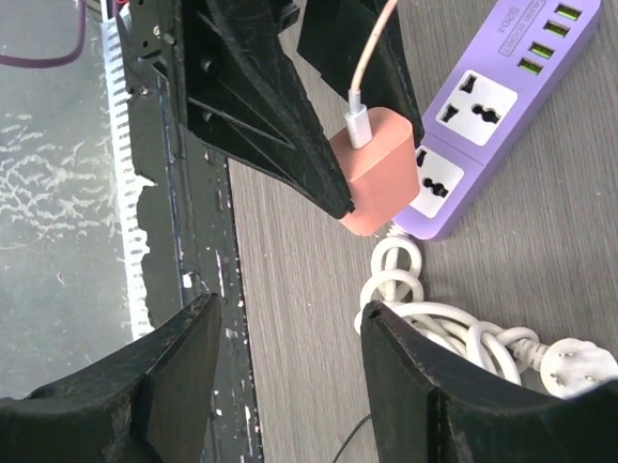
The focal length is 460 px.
I need to know whether the purple socket strip is less than 470 mm from the hand's fingertips.
yes
